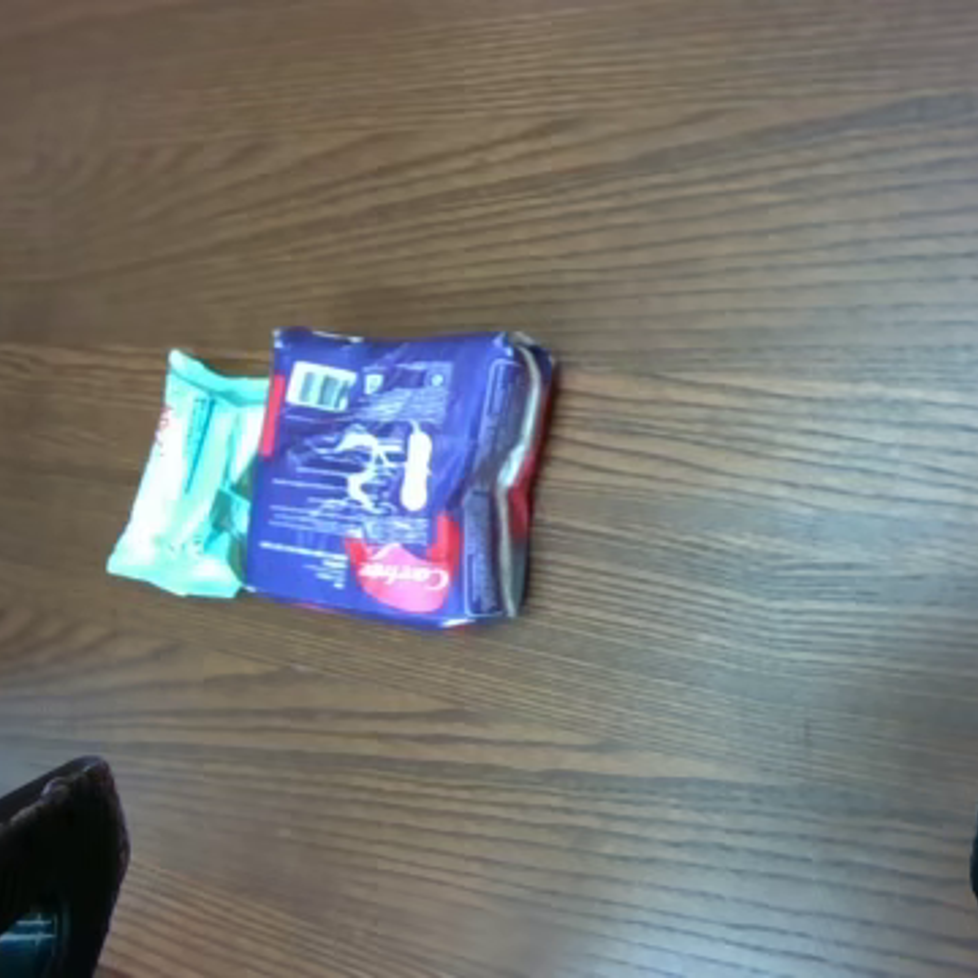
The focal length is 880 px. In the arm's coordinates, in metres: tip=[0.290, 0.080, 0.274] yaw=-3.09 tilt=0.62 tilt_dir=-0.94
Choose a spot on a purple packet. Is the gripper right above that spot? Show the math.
Purple packet: pixel (403, 433)
Where the gripper would land: (801, 626)
Error right in the image ≈ -0.155 m
Error up in the image ≈ 0.079 m
Image right, in the arm's axes = (cos(yaw), sin(yaw)) = (cos(-3.09), sin(-3.09)) = (-0.999, -0.052)
Image up, in the arm's axes = (-sin(yaw), cos(yaw)) = (0.052, -0.999)
Move = error right * image right + error up * image up = -0.155 * (-0.999, -0.052) + 0.079 * (0.052, -0.999) = (0.159, -0.071) m
New position = tip + move = (0.290, 0.080) + (0.159, -0.071) = (0.449, 0.009) m
Length of the move = sqrt(0.159^2 + (-0.071)^2) = 0.174 m
Lined up (within 0.02 m)? 0.174 >= 0.02, so no
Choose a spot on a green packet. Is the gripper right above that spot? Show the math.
Green packet: pixel (180, 547)
Where the gripper would land: (801, 626)
Error right in the image ≈ -0.301 m
Error up in the image ≈ 0.031 m
Image right, in the arm's axes = (cos(yaw), sin(yaw)) = (cos(-3.09), sin(-3.09)) = (-0.999, -0.052)
Image up, in the arm's axes = (-sin(yaw), cos(yaw)) = (0.052, -0.999)
Move = error right * image right + error up * image up = -0.301 * (-0.999, -0.052) + 0.031 * (0.052, -0.999) = (0.302, -0.015) m
New position = tip + move = (0.290, 0.080) + (0.302, -0.015) = (0.592, 0.065) m
Length of the move = sqrt(0.302^2 + (-0.015)^2) = 0.302 m
Lined up (within 0.02 m)? 0.302 >= 0.02, so no
